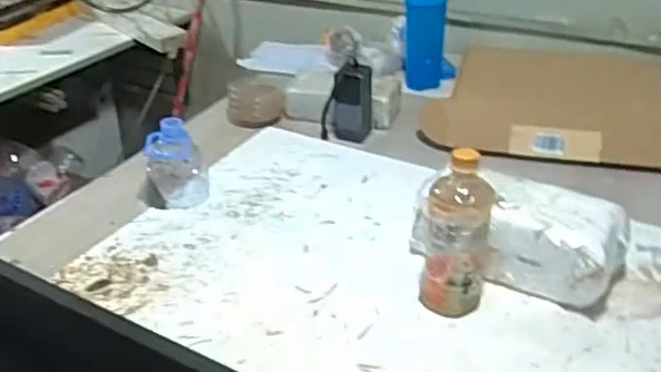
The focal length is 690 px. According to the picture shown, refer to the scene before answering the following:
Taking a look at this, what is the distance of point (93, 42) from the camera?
5.918ft

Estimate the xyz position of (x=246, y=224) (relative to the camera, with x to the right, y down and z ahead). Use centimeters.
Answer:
(-12.4, 5.7, 102.3)

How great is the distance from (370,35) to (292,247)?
957 millimetres

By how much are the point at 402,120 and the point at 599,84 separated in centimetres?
35.8

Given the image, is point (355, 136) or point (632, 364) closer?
point (632, 364)

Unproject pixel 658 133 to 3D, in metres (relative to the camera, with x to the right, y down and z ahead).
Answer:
(0.526, -0.085, 1.125)

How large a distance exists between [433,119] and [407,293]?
0.459 metres

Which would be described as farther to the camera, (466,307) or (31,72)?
(31,72)

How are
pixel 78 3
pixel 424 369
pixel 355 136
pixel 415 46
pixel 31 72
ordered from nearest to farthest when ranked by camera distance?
1. pixel 424 369
2. pixel 355 136
3. pixel 415 46
4. pixel 31 72
5. pixel 78 3

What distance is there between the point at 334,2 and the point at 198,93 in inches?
21.67

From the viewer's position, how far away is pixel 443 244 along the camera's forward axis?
0.796 metres

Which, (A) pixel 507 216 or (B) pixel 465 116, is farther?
(B) pixel 465 116

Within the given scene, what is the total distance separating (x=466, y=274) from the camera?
81.0cm

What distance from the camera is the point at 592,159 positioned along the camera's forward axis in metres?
1.168

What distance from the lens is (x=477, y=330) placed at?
0.821 m

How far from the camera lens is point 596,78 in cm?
115.4

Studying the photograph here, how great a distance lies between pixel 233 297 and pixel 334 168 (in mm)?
372

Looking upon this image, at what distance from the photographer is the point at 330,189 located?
1.108 meters

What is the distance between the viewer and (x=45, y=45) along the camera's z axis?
189.5cm

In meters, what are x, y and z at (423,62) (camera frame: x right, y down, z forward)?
(0.193, -0.257, 1.453)

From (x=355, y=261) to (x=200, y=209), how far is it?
269 millimetres

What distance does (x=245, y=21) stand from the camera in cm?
199.1

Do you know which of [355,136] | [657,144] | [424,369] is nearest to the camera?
[424,369]
